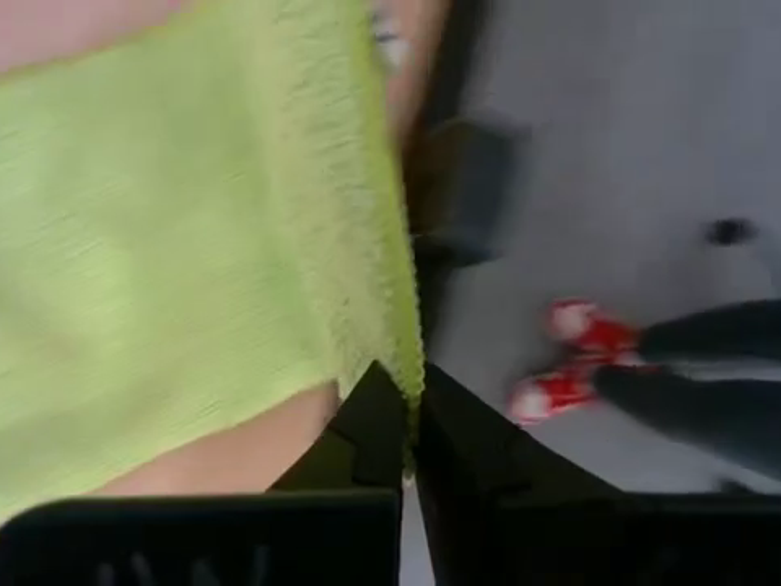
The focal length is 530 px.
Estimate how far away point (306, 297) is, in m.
0.22
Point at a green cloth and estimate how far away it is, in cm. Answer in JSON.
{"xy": [119, 236], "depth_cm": 20.0}
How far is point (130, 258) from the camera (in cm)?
20.1
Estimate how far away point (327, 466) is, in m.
0.06
